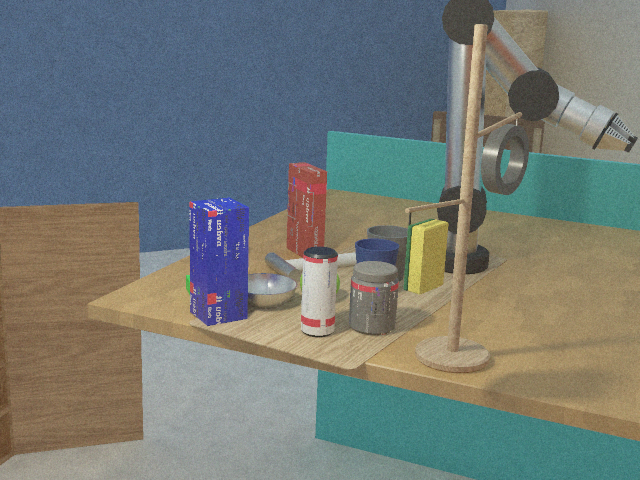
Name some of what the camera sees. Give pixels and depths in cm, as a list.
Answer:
- box (219, 260): 134.7 cm

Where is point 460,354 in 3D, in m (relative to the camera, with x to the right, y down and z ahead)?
(0.206, 0.168, 1.268)

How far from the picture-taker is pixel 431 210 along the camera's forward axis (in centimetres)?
216.2

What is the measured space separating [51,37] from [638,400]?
10.820 ft

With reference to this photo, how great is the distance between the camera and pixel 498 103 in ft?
12.685

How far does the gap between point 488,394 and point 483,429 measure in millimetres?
1204

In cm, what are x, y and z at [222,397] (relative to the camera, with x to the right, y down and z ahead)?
(-31.7, 51.1, 280.1)

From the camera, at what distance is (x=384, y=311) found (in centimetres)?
134.3

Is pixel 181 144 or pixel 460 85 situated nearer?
pixel 460 85

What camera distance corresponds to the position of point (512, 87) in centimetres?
161.2

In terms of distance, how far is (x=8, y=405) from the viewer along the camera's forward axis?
7.741 feet

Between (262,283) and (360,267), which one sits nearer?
(360,267)

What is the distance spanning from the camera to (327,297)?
1322 mm

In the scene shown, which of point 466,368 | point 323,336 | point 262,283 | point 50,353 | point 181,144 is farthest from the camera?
point 181,144

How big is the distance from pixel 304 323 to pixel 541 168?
1.000 meters

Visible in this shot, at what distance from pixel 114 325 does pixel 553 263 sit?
1237mm

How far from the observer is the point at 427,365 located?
1251 millimetres

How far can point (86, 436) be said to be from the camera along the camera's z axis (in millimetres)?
2462
